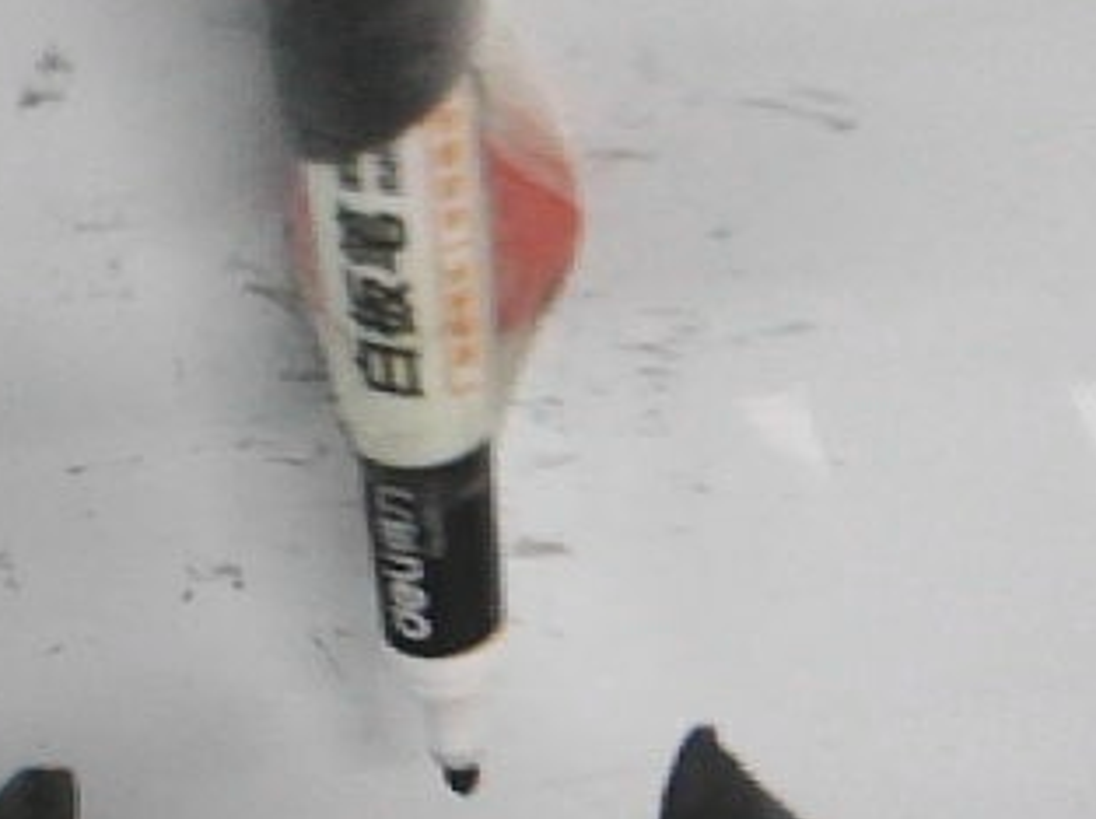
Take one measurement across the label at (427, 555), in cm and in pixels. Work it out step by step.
True size ≈ 1.3 cm
Edges: (376, 562), (494, 547)
Size in pixels = √((494 − 376)² + (562 − 547)²) = 119 px
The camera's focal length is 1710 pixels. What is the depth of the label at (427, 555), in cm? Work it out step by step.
Distance = focal length × true size ÷ size in pixels = 1710 × 1.3 ÷ 119 = 18.7 cm
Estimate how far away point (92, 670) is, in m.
0.227
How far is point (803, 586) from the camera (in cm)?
21.6
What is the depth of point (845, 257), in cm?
18.4
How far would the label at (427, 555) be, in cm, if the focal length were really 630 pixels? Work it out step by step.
Distance = focal length × true size ÷ size in pixels = 630 × 1.3 ÷ 119 = 6.9 cm
